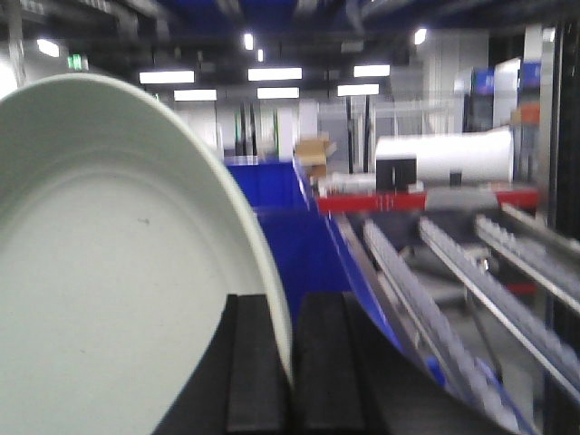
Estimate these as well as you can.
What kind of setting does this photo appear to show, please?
An indoor workshop or industrial space.

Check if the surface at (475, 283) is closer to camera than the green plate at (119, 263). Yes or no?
No

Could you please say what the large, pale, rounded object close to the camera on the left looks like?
It looks like a pale plate or shallow dish seen at an angle.

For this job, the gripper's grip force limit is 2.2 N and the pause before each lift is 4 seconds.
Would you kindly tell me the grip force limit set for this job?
The grip force limit for this job is 2.2 N.

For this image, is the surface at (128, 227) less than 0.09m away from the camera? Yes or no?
No

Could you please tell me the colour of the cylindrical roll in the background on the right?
White.

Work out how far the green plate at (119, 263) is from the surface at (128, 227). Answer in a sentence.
Between the green plate at (119, 263) and the surface at (128, 227), the distance is 0.015m.

